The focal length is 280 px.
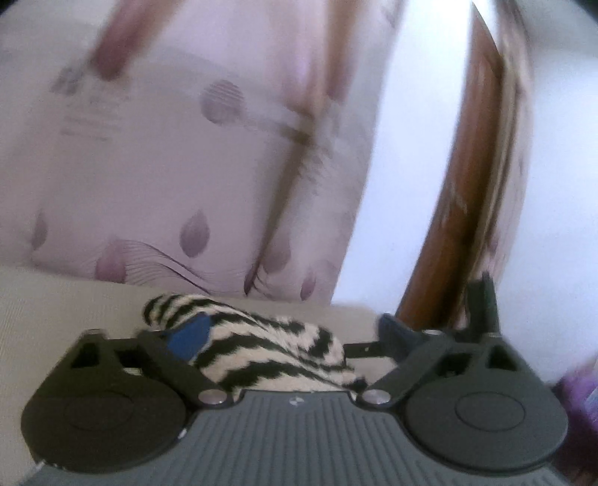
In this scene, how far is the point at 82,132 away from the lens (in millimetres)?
280

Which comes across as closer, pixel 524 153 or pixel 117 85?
pixel 117 85

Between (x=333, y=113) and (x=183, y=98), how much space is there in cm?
25.9

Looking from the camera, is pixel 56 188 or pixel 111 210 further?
pixel 111 210

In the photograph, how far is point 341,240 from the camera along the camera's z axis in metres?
0.673

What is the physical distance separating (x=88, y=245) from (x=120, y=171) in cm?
12.5

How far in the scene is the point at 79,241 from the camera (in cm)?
34.2

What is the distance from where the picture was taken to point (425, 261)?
994 mm

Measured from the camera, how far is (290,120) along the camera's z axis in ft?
1.615

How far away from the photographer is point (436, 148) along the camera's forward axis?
819 mm

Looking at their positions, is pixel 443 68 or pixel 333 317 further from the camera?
pixel 443 68

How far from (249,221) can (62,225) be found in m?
0.332

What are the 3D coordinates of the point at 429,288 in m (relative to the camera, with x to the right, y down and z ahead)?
(0.572, 0.151, 1.091)

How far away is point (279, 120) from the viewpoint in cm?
48.0

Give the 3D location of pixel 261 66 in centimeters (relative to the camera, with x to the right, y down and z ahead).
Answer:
(-5.7, -32.4, 41.8)

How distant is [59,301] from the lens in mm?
265

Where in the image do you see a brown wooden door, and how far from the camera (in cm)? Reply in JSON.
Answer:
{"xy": [459, 224], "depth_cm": 107.8}

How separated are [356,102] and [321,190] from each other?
0.669ft
